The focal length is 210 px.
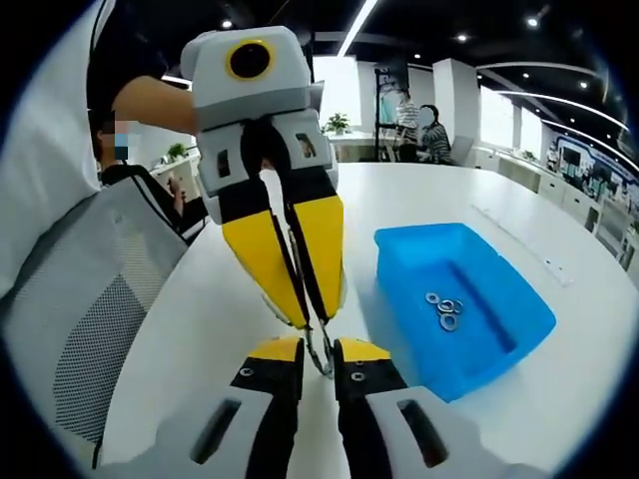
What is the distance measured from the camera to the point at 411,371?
0.126m

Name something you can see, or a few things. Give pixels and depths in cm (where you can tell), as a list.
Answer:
- thin metal tweezers (325, 367)
- container (470, 250): 19.5 cm

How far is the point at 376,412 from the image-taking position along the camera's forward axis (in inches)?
1.83

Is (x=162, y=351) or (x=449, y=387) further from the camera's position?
(x=162, y=351)

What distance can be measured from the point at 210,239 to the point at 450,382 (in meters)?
0.356

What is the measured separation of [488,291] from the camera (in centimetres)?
16.2

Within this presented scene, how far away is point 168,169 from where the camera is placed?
7.010ft

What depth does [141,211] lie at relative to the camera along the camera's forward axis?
0.230m

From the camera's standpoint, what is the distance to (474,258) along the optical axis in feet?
0.615

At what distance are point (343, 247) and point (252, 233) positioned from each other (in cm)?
20.6

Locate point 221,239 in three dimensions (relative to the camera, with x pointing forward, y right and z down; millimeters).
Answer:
(313, -159, -6)

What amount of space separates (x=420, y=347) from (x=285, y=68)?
0.665ft

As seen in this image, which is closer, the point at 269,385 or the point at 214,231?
the point at 269,385

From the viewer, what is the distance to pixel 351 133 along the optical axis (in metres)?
2.834

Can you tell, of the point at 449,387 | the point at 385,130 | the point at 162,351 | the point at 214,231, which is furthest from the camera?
the point at 385,130

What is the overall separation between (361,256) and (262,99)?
0.670 ft

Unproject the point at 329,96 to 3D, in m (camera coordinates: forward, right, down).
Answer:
(3.496, 0.190, -2.969)

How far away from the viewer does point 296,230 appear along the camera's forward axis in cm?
8.2
